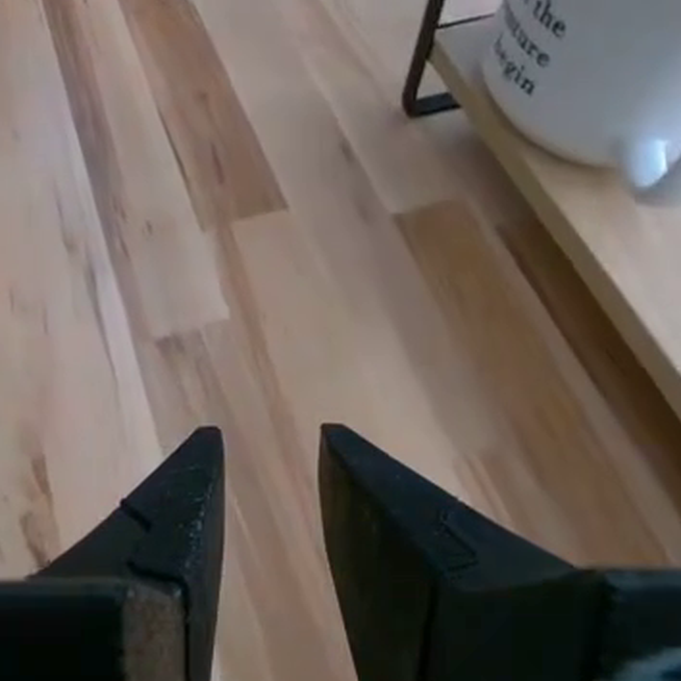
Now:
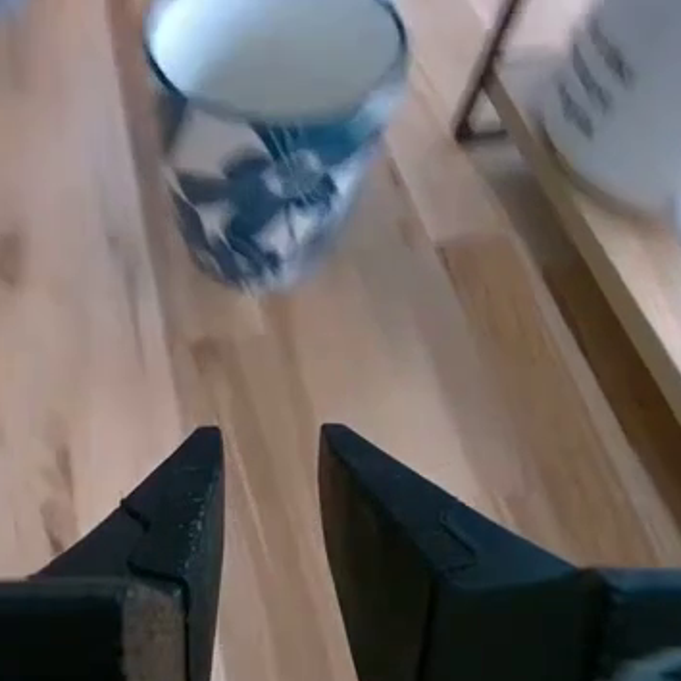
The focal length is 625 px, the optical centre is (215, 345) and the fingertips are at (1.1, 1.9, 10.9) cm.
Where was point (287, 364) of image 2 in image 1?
[254, 349]
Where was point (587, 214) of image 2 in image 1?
[537, 170]
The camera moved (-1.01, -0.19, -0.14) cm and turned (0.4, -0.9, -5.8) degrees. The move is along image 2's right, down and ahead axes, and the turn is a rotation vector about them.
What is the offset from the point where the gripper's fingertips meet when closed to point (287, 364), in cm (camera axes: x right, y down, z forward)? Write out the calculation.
Same point in image 1: (254, 349)
Lens distortion: small
With the camera's turn undone = (254, 349) rotated by (-0.4, 0.9, 5.8) degrees = (263, 358)
Disparity in x = 263 - 287 = -24 px
Pixels from centre = 263 - 215 = 48 px
Depth = (focal length * move right - pixels from centre * move ahead) / disparity = (625 * (-1.01) - 48 * (-0.14)) / (-24) = (-631.25 - (-6.72)) / (-24) = -624.53 / (-24) = 26.0 cm
Right of the camera = (x - centre x) * depth / focal length = (287 - 215) * 26.0 / 625 = 3.0 cm
Down from the camera = (y - centre y) * depth / focal length = (364 - 345) * 26.0 / 625 = 0.8 cm
Offset = (right, down, depth) - fingertips = (3.0, 0.8, 26.0) - (1.1, 1.9, 10.9) = (1.9, -1.1, 15.1) cm
Is that point where the fingertips would close? no
